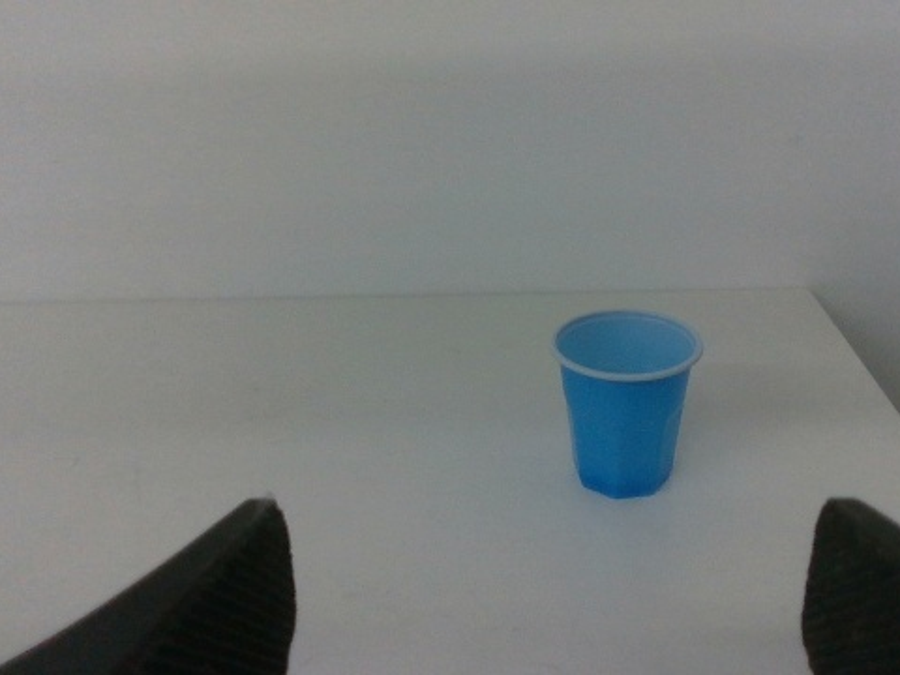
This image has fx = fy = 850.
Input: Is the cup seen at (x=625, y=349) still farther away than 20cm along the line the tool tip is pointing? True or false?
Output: True
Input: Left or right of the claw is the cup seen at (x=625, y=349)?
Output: Right
